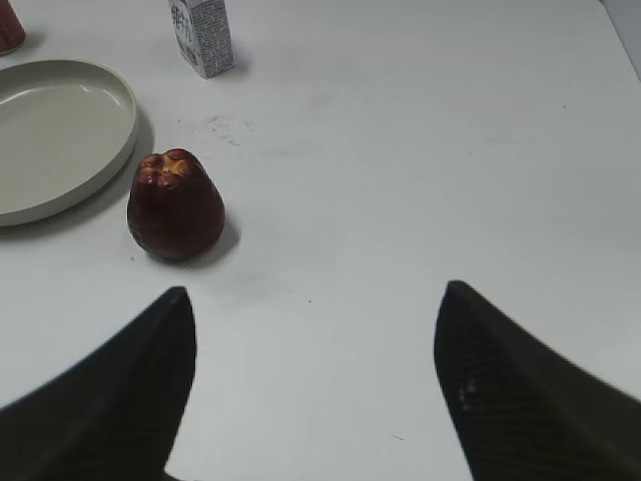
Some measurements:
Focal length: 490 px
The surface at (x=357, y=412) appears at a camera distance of 32.1cm.
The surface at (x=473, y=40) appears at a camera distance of 56.7cm.
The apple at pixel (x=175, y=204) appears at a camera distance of 34.5cm.
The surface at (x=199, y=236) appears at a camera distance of 36.8cm.
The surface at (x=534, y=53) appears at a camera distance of 54.5cm.
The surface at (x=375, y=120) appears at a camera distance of 49.4cm.
